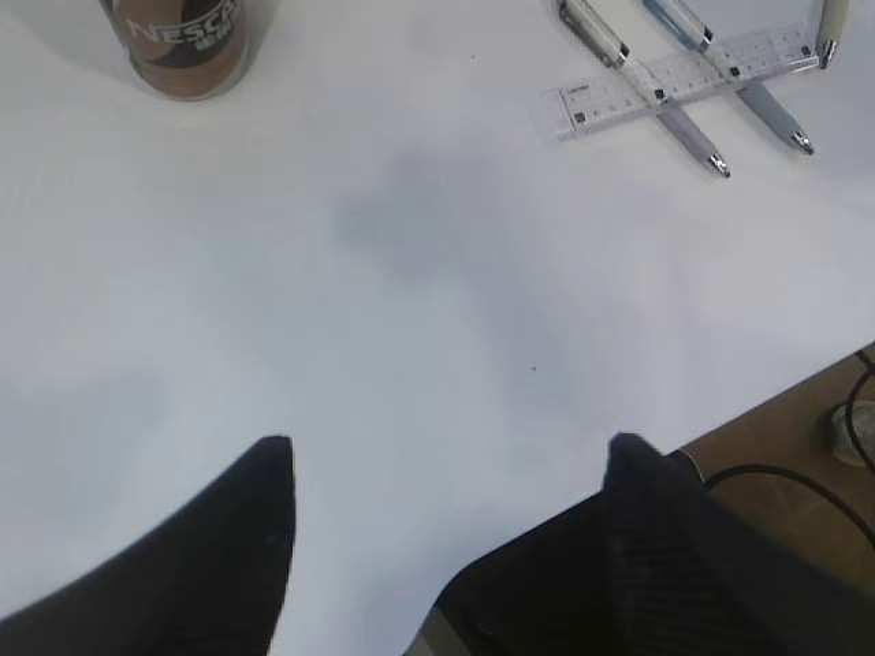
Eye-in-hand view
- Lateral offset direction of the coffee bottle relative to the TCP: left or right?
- Left, I think.
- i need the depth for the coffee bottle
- Looks like 28.5 cm.
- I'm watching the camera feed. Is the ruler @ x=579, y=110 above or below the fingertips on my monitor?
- The ruler @ x=579, y=110 appears above the fingertips in the camera image.
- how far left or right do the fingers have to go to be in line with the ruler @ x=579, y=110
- 7.3 cm to the right, more or less.
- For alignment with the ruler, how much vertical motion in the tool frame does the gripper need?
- Just 4.0 cm up.
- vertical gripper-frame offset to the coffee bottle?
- Jog 7.3 cm up.
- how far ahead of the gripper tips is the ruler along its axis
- Looks like 28.3 cm.
